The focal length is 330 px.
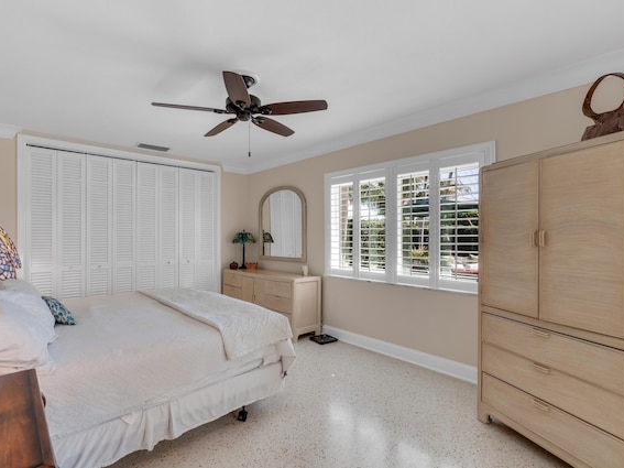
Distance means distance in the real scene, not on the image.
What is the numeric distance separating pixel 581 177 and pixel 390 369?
2303 millimetres

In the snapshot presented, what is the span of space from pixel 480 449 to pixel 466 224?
173 cm

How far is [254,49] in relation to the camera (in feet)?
6.89

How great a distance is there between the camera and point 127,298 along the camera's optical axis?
3.16 metres

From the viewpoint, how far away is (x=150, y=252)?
4.55 metres

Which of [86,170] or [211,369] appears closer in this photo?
[211,369]

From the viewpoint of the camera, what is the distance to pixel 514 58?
2340mm

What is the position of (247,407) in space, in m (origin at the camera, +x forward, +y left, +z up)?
(2.55, 0.51, -1.36)

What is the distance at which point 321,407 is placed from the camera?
2.57 meters

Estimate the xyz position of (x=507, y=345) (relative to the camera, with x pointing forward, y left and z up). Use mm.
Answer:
(2201, -1263, -719)

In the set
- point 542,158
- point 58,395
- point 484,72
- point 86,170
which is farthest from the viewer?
point 86,170

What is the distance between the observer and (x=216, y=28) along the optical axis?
74.0 inches

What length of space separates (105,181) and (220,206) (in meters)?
1.66

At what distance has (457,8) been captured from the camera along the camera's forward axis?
180 cm

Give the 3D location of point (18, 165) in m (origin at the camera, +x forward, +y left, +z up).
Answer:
(3.55, 3.31, 0.77)

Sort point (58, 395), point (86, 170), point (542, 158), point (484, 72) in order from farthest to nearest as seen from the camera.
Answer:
point (86, 170) → point (484, 72) → point (542, 158) → point (58, 395)

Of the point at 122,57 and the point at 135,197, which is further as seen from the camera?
the point at 135,197

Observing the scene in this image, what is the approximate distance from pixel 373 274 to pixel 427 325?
2.60ft

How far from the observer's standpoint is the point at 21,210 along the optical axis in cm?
356

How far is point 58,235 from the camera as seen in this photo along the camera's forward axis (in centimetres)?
384

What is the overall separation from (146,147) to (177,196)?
2.68 ft

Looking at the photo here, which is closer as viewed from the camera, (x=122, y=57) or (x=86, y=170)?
(x=122, y=57)

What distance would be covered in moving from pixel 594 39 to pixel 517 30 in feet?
1.79
